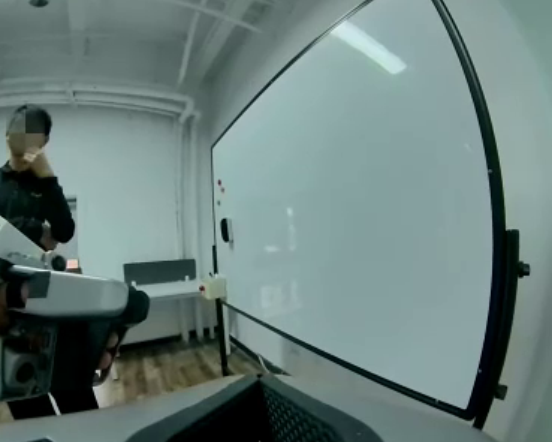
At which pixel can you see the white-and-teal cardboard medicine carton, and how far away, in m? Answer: Not in frame
Locate a whiteboard and estimate the distance from the camera (m). Answer: (359, 207), 0.50 metres
does pixel (430, 336) sit closer to the lens than pixel (234, 92) does Answer: Yep
